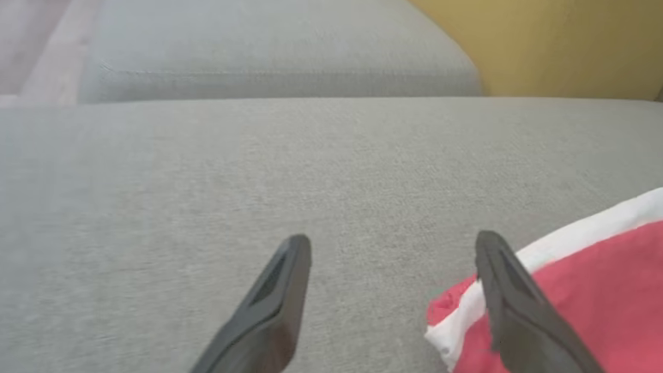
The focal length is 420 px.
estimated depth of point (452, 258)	9.5 inches
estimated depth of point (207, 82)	20.8 inches
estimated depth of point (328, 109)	15.5 inches
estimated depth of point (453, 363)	6.3 inches
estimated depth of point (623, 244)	6.4 inches
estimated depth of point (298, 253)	3.9 inches
